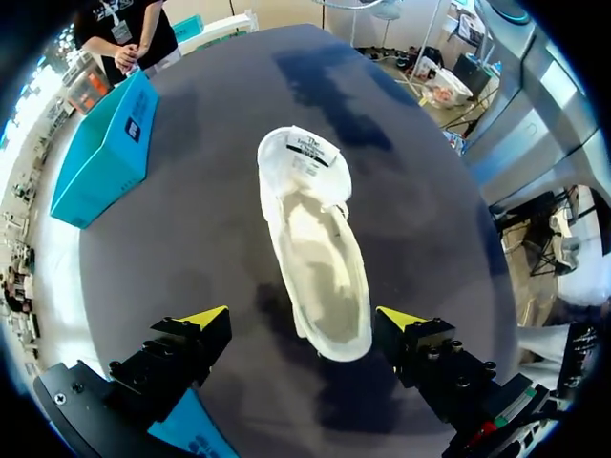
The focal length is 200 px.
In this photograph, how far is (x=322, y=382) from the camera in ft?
0.75

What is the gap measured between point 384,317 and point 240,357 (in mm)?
241

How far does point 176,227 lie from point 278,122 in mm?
264

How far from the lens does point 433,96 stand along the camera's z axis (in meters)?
1.30

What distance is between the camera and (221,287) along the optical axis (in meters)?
0.27

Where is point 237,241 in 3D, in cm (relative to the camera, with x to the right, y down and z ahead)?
(-9.7, 1.2, 28.3)

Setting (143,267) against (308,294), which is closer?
(308,294)

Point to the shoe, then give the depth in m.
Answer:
[319,259], 0.251 m

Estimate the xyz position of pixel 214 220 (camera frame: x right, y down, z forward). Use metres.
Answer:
(-0.139, -0.020, 0.292)

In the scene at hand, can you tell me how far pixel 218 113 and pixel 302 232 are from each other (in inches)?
13.23

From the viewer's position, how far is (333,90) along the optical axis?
36.1 centimetres

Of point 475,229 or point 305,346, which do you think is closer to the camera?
point 305,346

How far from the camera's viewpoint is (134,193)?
315 mm

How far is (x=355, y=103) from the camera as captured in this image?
34.9cm

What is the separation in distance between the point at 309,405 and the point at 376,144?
44.3cm

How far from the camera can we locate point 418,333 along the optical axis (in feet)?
0.21

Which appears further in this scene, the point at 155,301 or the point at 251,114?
the point at 251,114

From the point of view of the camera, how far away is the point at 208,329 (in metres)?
0.08
